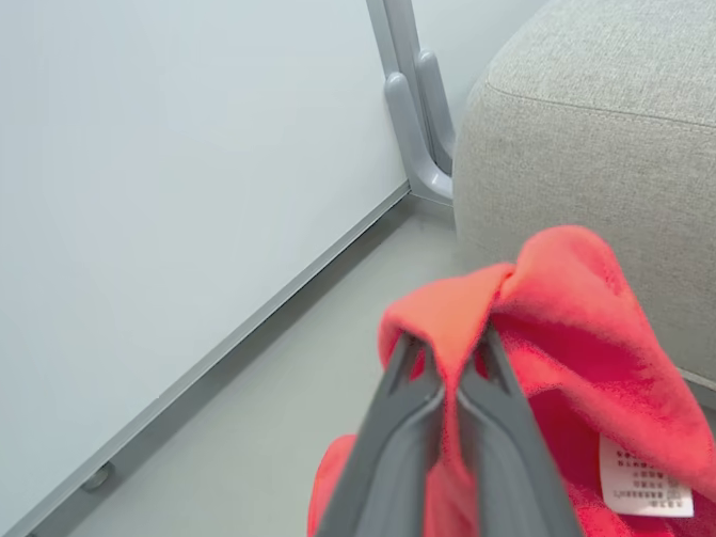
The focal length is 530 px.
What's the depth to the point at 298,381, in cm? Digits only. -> 68.5
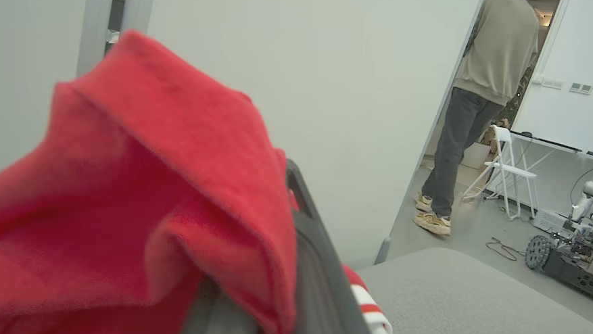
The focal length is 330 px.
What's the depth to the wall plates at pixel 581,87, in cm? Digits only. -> 284.1
